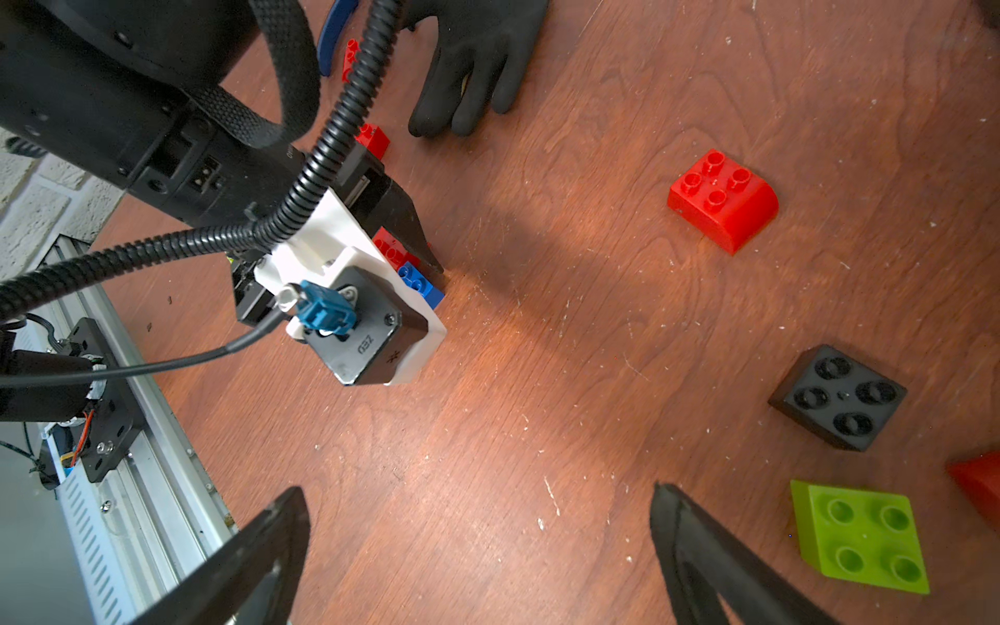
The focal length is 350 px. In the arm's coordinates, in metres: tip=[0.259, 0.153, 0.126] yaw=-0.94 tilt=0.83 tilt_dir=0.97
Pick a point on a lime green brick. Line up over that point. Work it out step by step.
Lime green brick: at (859, 543)
Spot straight below the gripper: (554, 464)
Gap right in the image: about 0.121 m
Gap up in the image: about -0.020 m
Image right, in the arm's axes = (cos(yaw), sin(yaw)) = (cos(-0.94), sin(-0.94)) = (0.590, -0.808)
Image up, in the arm's axes = (-sin(yaw), cos(yaw)) = (0.808, 0.590)
Move = gap right * image right + gap up * image up = 0.121 * (0.590, -0.808) + (-0.020) * (0.808, 0.590) = (0.055, -0.110) m
Target = tip + move = (0.259, 0.153) + (0.055, -0.110) = (0.314, 0.043) m
Length of the move = sqrt(0.055^2 + (-0.110)^2) = 0.123 m
Lined up before the move (within 0.02 m)? 0.123 >= 0.02, so no
